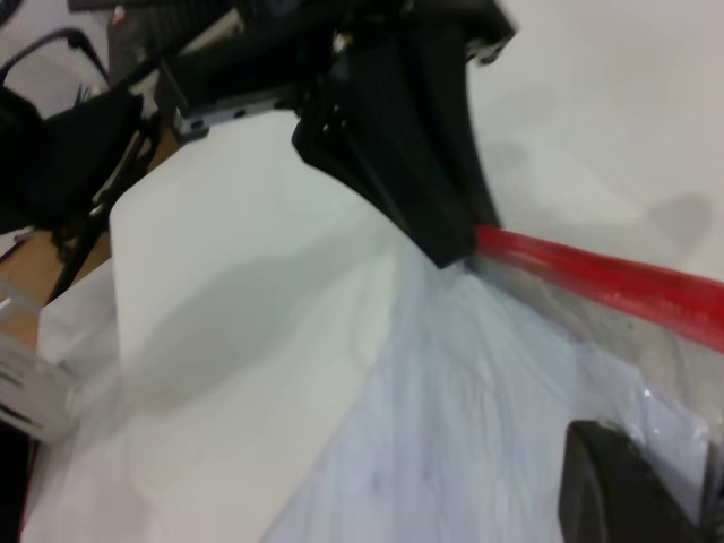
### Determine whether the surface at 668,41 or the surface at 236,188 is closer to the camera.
The surface at 668,41.

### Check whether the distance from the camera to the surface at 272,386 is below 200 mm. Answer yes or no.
No.

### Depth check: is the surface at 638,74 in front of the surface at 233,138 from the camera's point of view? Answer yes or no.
Yes.

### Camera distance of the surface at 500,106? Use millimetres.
508 mm.

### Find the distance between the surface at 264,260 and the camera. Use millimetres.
549 mm.

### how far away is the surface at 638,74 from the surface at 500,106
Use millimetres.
95 mm.

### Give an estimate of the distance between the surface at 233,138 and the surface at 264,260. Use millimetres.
196 mm.

